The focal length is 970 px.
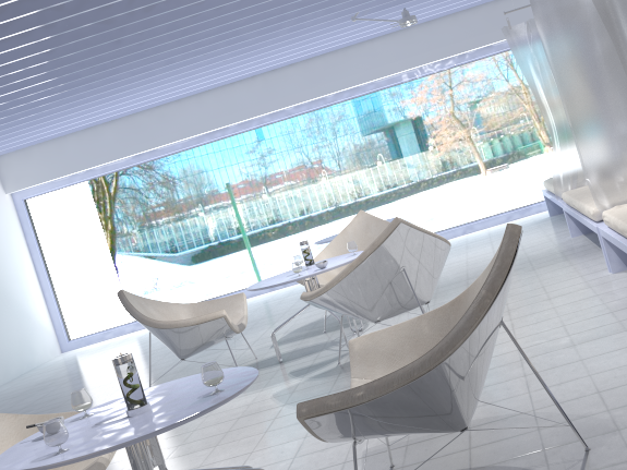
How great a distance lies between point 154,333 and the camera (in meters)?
6.30

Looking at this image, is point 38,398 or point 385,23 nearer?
point 38,398

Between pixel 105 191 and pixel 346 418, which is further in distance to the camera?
pixel 105 191

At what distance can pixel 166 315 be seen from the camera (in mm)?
6779

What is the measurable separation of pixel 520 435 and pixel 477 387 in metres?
0.58

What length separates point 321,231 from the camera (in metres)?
13.0

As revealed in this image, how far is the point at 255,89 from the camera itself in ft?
36.6

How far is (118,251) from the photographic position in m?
13.5

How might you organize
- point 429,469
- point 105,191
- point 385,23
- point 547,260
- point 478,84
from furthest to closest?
point 105,191
point 478,84
point 385,23
point 547,260
point 429,469

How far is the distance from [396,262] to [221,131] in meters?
6.47

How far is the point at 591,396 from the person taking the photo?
354cm

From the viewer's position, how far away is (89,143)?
37.8ft

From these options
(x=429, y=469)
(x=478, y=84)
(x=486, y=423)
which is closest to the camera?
(x=429, y=469)

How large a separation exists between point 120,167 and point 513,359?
314 inches

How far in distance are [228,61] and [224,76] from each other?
110cm

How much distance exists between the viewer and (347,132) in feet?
42.1

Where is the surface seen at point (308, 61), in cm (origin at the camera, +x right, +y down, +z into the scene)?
(-6, -198, 1104)

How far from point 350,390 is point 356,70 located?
8.58m

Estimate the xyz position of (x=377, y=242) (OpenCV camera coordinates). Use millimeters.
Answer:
(347, 41, 5191)

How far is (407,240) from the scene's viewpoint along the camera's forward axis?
524 centimetres

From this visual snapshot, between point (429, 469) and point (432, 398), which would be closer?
point (432, 398)

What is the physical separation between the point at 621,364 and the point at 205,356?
15.0ft

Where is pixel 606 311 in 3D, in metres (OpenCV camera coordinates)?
(1.50, 0.39, 4.84)
